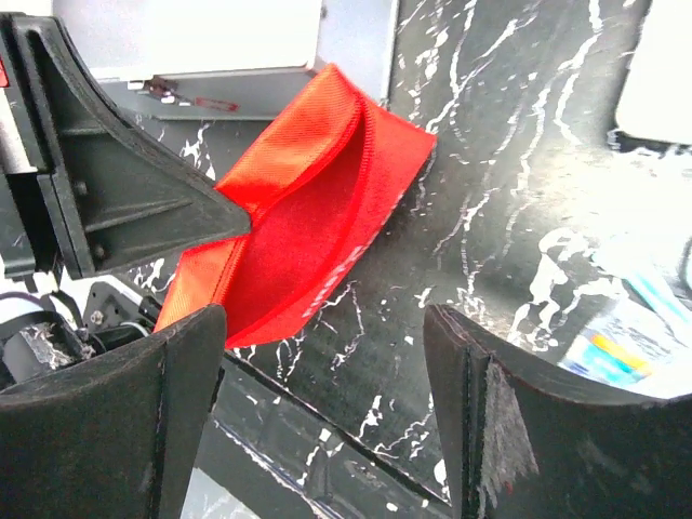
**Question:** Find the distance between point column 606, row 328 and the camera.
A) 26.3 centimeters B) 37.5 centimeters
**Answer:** A

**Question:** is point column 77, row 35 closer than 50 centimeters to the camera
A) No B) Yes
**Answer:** B

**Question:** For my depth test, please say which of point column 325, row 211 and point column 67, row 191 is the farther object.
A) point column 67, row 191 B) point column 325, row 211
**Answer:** B

